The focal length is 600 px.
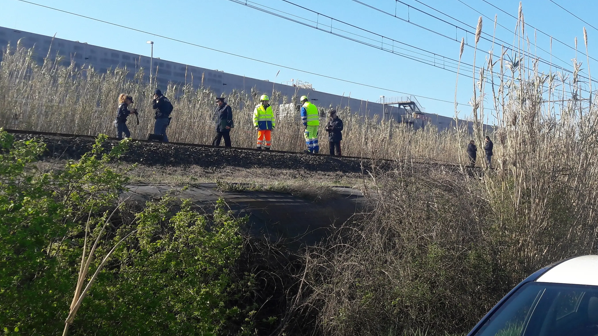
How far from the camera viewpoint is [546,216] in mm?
6876

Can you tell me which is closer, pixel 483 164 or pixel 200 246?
pixel 200 246

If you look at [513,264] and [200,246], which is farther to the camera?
[513,264]

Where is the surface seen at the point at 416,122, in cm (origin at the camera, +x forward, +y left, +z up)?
(3889, -768, 297)

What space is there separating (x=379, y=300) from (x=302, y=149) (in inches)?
496

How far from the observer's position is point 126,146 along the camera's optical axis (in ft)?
17.5

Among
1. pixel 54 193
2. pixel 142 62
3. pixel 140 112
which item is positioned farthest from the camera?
pixel 142 62

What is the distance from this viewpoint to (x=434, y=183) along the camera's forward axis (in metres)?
7.36

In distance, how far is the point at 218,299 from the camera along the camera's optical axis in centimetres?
508

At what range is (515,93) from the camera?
283 inches

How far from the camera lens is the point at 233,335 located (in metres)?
5.84

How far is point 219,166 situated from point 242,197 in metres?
3.56

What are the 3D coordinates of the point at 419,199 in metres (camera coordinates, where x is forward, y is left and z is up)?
(7.30, -1.47, -0.39)

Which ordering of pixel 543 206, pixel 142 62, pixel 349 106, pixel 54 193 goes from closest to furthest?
pixel 54 193, pixel 543 206, pixel 349 106, pixel 142 62

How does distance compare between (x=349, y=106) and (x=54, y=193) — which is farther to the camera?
(x=349, y=106)

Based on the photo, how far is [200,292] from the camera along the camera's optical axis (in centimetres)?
482

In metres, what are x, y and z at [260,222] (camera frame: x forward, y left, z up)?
(8.03, 0.51, -0.72)

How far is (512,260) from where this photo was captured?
22.8ft

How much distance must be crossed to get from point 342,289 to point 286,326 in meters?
0.77

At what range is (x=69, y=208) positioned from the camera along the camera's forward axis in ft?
14.9

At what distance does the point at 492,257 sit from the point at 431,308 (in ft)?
3.01

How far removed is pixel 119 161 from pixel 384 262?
3.46 m

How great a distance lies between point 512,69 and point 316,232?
3.45 m
